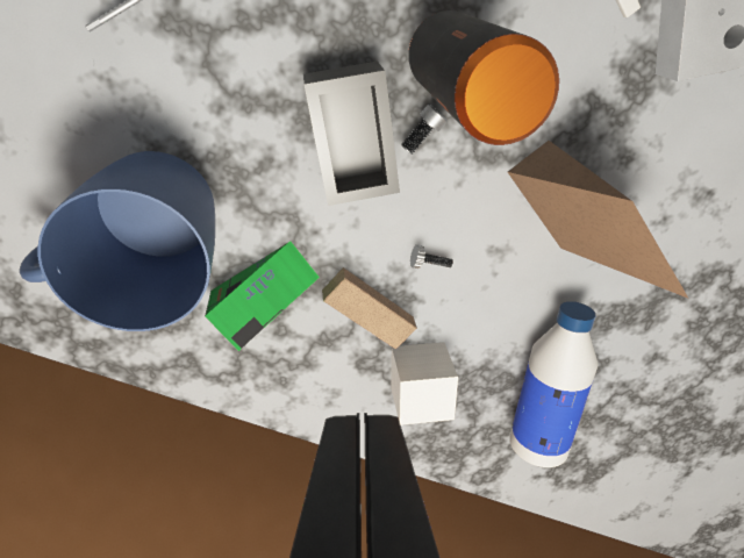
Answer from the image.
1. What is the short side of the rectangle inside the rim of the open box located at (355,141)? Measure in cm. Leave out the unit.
3.6
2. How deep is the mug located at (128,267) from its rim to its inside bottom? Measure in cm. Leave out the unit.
8.8
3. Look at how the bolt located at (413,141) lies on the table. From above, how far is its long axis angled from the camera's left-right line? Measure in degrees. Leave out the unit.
50
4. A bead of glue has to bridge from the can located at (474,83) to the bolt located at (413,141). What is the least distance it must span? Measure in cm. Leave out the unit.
0.8
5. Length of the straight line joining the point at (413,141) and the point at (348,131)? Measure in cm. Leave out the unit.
4.7
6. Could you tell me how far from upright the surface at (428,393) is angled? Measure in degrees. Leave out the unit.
90
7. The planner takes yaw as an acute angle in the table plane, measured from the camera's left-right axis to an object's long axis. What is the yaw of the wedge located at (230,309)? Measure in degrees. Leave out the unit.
31
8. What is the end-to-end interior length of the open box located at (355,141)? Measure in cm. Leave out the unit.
6.8
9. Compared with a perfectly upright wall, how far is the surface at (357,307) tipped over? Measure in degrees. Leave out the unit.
90
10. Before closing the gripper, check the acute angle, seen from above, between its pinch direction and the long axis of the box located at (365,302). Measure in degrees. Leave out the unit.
42
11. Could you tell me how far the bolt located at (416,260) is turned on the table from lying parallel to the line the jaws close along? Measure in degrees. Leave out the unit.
16
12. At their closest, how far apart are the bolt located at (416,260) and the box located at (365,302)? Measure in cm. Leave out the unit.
3.8
